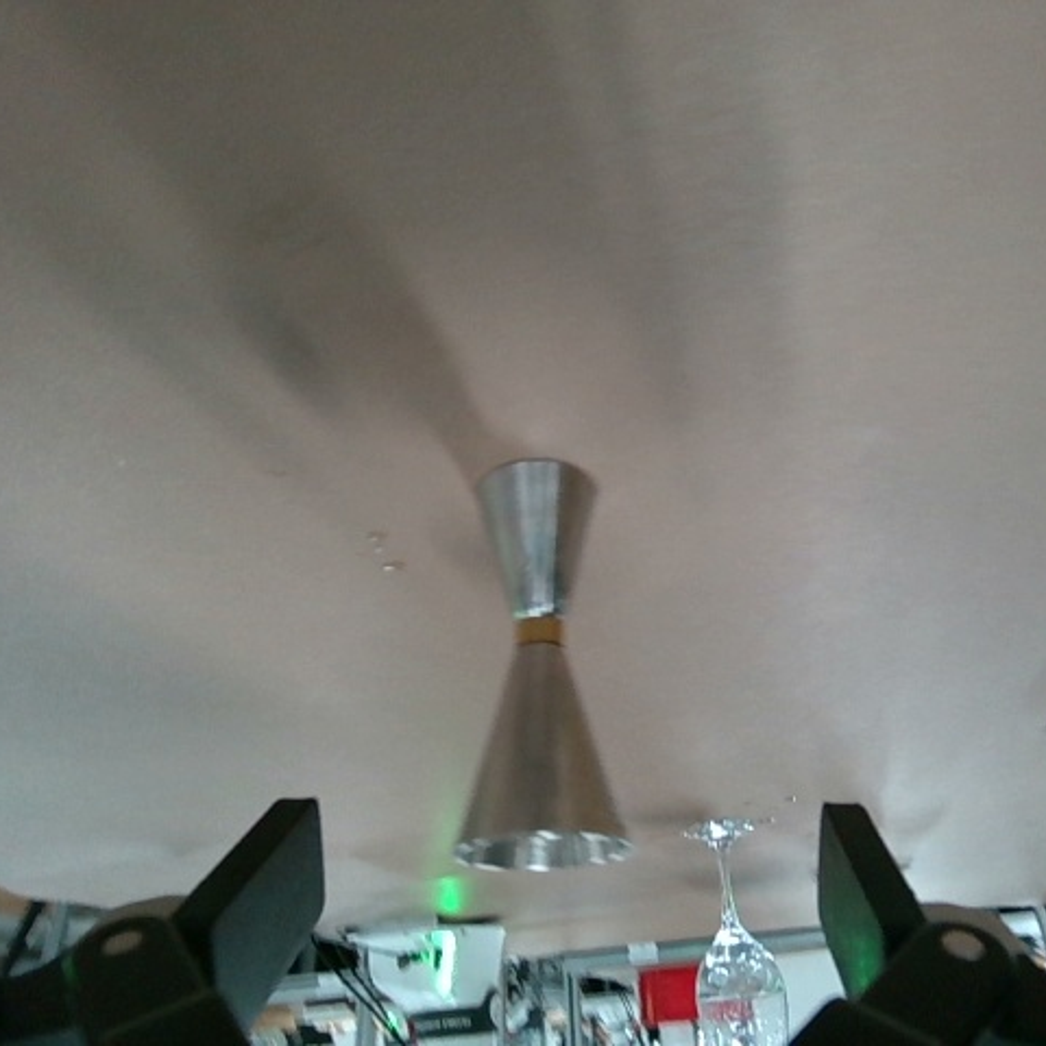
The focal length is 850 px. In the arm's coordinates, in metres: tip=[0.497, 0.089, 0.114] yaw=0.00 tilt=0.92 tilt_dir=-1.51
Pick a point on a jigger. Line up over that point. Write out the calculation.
Jigger: at (534, 676)
Going straight down, the gripper lands at: (541, 373)
Error right in the image ≈ -0.011 m
Error up in the image ≈ -0.060 m
Image right, in the arm's axes = (cos(yaw), sin(yaw)) = (cos(0.00), sin(0.00)) = (1.000, 0.000)
Image up, in the arm's axes = (-sin(yaw), cos(yaw)) = (0.000, 1.000)
Move = error right × image right + error up × image up = -0.011 × (1.000, 0.000) + (-0.060) × (0.000, 1.000) = (-0.011, -0.060) m
Target = tip + move = (0.497, 0.089) + (-0.011, -0.060) = (0.486, 0.029) m
Distance to move = √((-0.011)² + (-0.060)²) = 0.061 m
Lined up before moving (within 0.02 m)? 0.061 ≥ 0.02, so no
